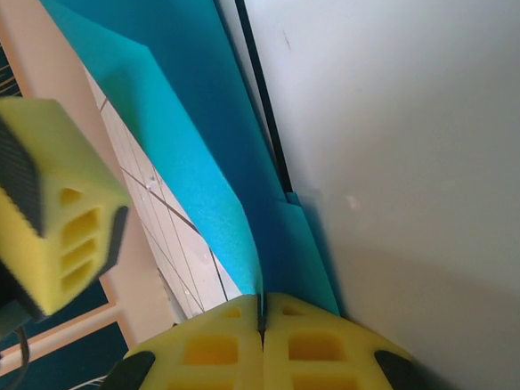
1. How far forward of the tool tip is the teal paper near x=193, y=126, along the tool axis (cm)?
0.8 centimeters
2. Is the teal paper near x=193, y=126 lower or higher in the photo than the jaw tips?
Higher
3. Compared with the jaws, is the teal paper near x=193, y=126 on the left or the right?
Left
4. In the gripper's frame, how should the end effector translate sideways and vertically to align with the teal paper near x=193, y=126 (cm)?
Left by 1.6 centimeters and up by 4.9 centimeters
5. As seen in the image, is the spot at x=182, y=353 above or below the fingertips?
Below
